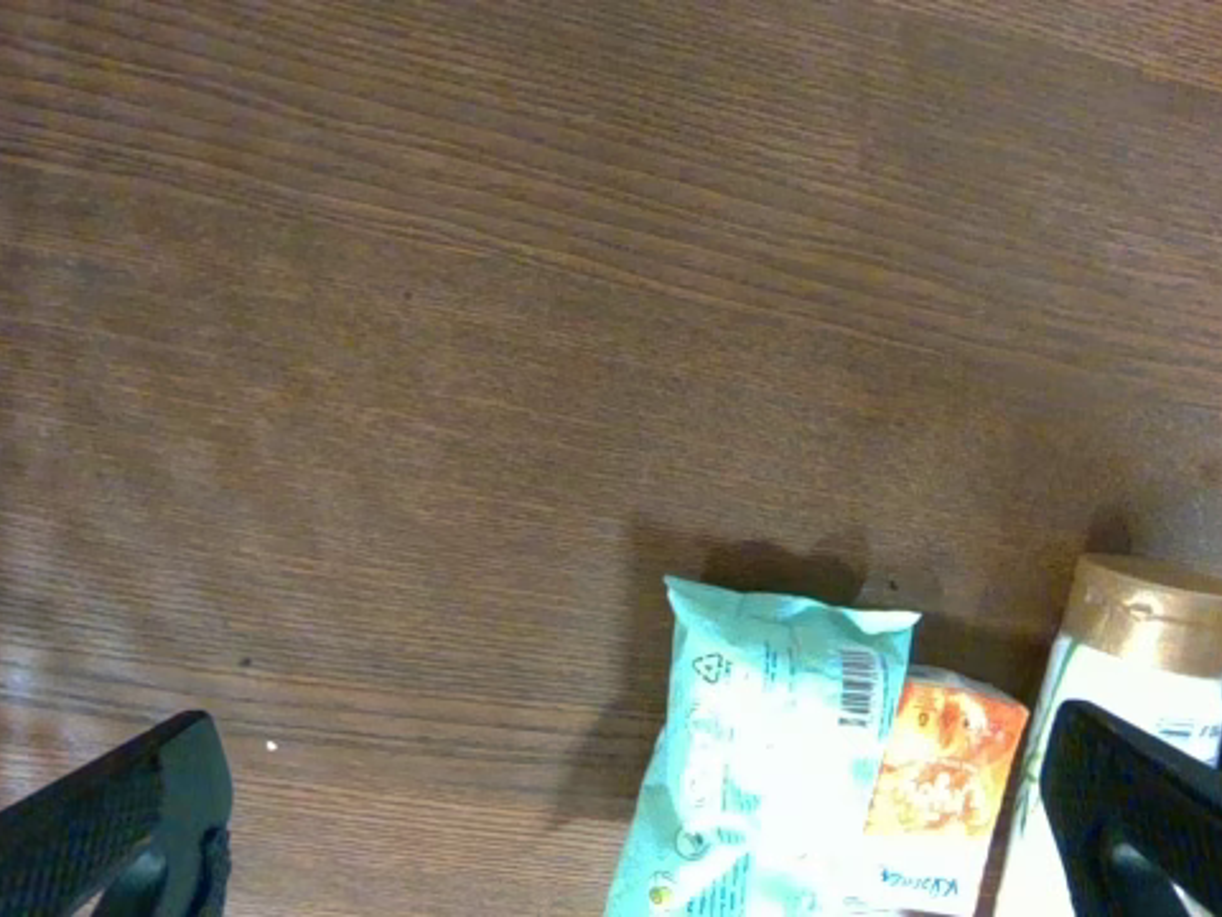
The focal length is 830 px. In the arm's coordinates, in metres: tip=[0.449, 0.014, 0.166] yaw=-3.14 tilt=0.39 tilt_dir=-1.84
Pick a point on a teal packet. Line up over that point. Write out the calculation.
Teal packet: pixel (787, 663)
Where the gripper would land: (578, 522)
Offset right in the image ≈ 0.062 m
Offset up in the image ≈ -0.037 m
Image right, in the arm's axes = (cos(yaw), sin(yaw)) = (cos(-3.14), sin(-3.14)) = (-1.000, -0.002)
Image up, in the arm's axes = (-sin(yaw), cos(yaw)) = (0.002, -1.000)
Move = offset right × image right + offset up × image up = 0.062 × (-1.000, -0.002) + (-0.037) × (0.002, -1.000) = (-0.062, 0.037) m
New position = tip + move = (0.449, 0.014) + (-0.062, 0.037) = (0.387, 0.051) m
Distance to move = √((-0.062)² + 0.037²) = 0.072 m
Lined up already (within 0.02 m)? 0.072 ≥ 0.02, so no
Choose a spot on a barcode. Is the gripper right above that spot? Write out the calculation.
Barcode: pixel (856, 661)
Where the gripper would land: (578, 522)
Offset right in the image ≈ 0.085 m
Offset up in the image ≈ -0.038 m
Image right, in the arm's axes = (cos(yaw), sin(yaw)) = (cos(-3.14), sin(-3.14)) = (-1.000, -0.002)
Image up, in the arm's axes = (-sin(yaw), cos(yaw)) = (0.002, -1.000)
Move = offset right × image right + offset up × image up = 0.085 × (-1.000, -0.002) + (-0.038) × (0.002, -1.000) = (-0.085, 0.038) m
New position = tip + move = (0.449, 0.014) + (-0.085, 0.038) = (0.364, 0.052) m
Distance to move = √((-0.085)² + 0.038²) = 0.093 m
Lined up (within 0.02 m)? 0.093 ≥ 0.02, so no
